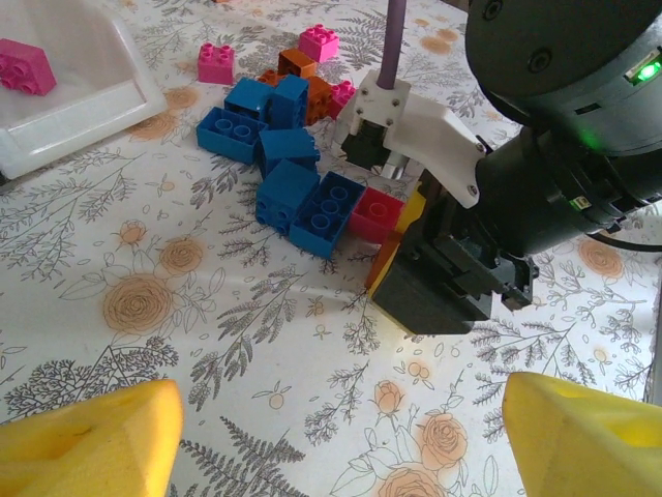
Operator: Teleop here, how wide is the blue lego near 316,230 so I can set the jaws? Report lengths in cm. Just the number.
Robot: 3.2
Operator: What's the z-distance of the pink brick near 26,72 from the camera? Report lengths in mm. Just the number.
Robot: 311
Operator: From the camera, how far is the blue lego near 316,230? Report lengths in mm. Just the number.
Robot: 277
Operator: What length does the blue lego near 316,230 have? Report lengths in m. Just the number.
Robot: 0.063
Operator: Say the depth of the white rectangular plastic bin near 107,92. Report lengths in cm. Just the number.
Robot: 28.5
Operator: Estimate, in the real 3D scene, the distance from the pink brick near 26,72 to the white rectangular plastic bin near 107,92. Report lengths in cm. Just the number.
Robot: 8.6
